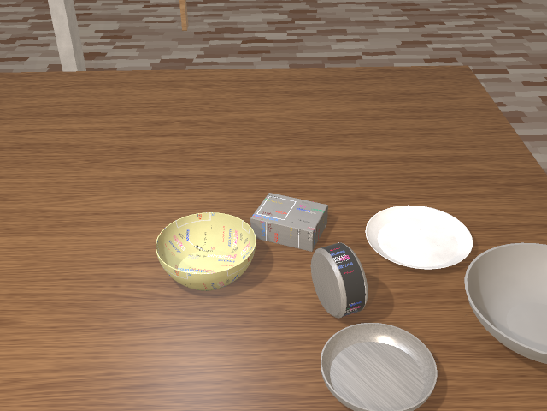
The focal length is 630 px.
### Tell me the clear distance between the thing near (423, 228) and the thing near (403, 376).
11.8 cm.

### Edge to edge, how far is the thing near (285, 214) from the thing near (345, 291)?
6.6 cm.

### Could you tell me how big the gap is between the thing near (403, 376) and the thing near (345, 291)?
1.6 cm.

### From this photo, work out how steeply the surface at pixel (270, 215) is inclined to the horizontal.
0 degrees.

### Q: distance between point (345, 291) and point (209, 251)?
22.9 cm.

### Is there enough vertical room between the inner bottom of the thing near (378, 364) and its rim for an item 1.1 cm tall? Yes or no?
Yes.

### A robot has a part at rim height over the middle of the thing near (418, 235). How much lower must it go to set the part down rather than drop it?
1.1 cm.

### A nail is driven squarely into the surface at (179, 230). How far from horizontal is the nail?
17 degrees.

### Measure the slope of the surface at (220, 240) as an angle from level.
54 degrees.

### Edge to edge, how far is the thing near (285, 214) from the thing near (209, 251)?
2.8 cm.

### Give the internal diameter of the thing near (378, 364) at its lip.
11.9 cm.

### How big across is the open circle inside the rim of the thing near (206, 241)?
12.6 cm.

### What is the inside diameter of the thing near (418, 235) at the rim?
14.3 cm.

